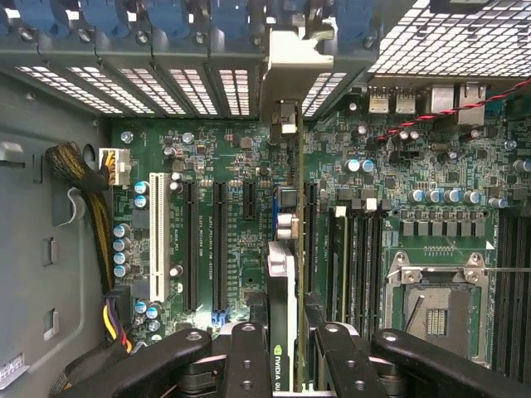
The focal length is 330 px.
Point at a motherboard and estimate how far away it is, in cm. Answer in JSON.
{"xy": [401, 223], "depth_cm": 23.2}
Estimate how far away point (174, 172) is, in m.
0.218
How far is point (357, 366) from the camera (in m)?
0.083
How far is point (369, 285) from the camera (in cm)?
23.2
